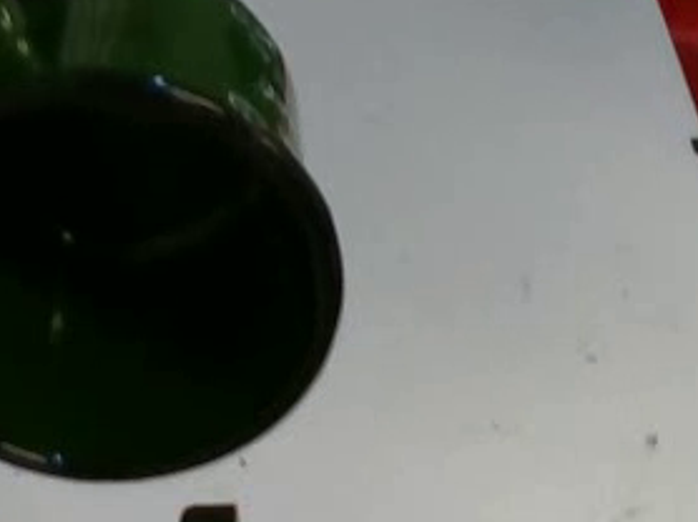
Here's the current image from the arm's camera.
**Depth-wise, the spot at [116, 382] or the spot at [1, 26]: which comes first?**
It looks like the spot at [1, 26] is nearer.

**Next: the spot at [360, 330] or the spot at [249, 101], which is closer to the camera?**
Should be the spot at [249, 101].

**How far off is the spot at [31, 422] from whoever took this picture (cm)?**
31.2cm.

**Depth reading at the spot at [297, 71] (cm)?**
78.8cm, roughly.

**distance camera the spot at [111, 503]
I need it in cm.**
Estimated at 54.5cm.

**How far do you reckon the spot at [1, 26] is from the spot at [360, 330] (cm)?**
Best guess: 38.4cm.

